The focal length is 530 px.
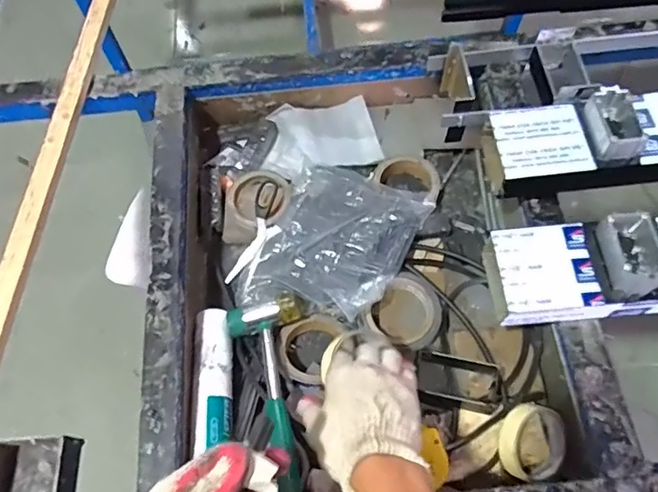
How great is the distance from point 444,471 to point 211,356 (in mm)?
305

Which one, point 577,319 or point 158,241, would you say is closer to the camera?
point 577,319

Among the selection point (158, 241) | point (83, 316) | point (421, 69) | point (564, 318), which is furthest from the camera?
point (83, 316)

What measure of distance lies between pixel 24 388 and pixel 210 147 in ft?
2.724

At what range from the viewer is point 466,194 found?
813 millimetres

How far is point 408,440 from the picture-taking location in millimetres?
443

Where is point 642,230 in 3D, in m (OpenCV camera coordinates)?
(0.347, -0.017, 0.585)

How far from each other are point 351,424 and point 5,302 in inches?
17.98

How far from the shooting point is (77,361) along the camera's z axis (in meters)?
1.313

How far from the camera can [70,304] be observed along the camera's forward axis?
4.345ft

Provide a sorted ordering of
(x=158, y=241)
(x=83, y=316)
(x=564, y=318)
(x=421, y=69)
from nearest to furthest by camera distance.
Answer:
1. (x=564, y=318)
2. (x=158, y=241)
3. (x=421, y=69)
4. (x=83, y=316)

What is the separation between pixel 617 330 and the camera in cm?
144.6

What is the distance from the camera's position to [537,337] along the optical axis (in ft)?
2.194

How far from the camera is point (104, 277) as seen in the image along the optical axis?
1.355 meters

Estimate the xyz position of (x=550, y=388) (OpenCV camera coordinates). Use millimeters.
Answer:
(272, 176, 651)

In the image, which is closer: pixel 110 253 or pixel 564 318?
pixel 564 318

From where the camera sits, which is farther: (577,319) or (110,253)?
(110,253)

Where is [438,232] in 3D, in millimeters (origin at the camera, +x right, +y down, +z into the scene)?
(158, -19, 762)

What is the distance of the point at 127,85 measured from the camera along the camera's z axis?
794 mm

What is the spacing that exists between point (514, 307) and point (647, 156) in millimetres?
267

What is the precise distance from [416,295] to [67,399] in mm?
998

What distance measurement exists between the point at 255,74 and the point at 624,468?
0.684 m

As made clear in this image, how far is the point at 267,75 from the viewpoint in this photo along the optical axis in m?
0.793
